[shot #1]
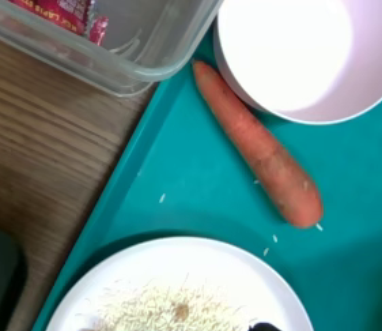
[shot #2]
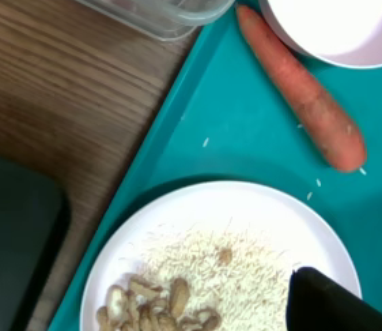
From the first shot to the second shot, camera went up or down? Down.
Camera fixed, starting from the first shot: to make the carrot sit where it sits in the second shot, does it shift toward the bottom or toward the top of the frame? Toward the top.
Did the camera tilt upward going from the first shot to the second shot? No.
